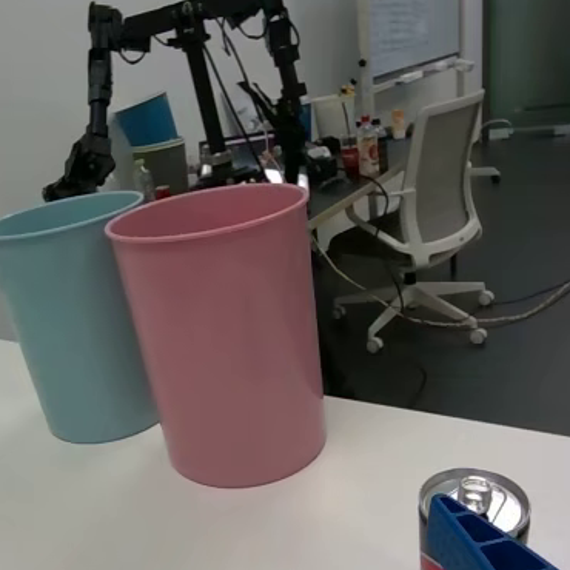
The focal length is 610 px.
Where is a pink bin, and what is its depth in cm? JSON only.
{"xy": [225, 321], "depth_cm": 44.2}
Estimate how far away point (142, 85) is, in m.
2.247
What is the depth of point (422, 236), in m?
2.344
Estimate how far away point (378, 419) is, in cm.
56.5
